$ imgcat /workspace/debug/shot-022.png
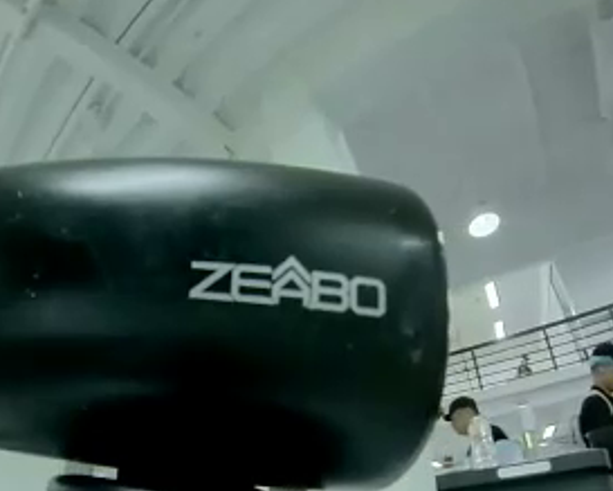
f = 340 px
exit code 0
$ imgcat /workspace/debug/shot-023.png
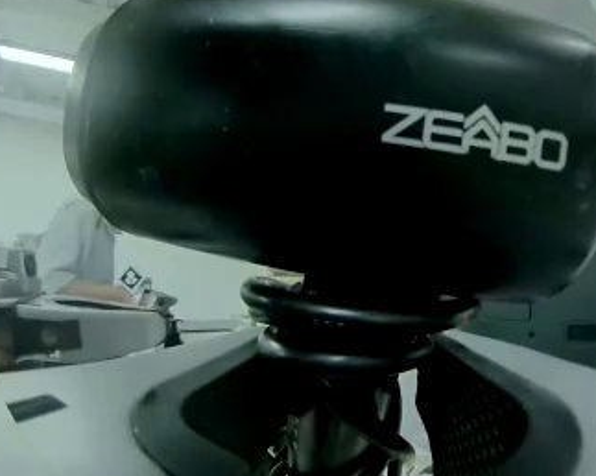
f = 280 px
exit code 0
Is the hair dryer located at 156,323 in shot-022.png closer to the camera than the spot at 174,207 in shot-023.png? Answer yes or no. yes
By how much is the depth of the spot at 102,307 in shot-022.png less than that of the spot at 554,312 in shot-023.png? 17.1 in
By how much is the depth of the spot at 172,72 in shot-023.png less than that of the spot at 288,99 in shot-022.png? 55.9 in
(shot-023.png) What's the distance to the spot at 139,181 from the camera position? about 3.1 in
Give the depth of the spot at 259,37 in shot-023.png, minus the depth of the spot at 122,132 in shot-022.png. -60.8 in
